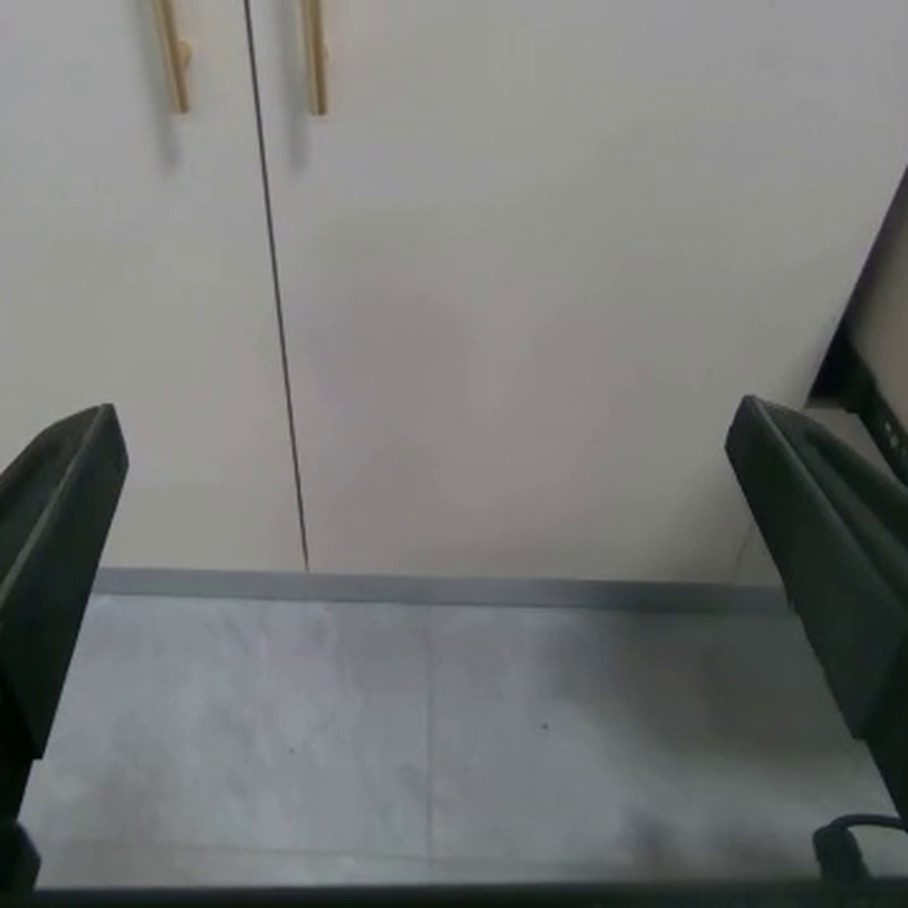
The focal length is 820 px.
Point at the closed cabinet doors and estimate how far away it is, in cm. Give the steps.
Position in the image: (525, 253)
Edge pixels: (281, 290), (848, 290)
Size in the image = 848 - 281 = 567 px
Real size ≈ 40.4 cm
Distance from the camera = focal length * real size / size in the image = 820 * 40.4 / 567 = 58.4 cm
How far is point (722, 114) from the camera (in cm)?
49.2
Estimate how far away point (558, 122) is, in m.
0.498
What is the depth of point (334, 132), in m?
0.508
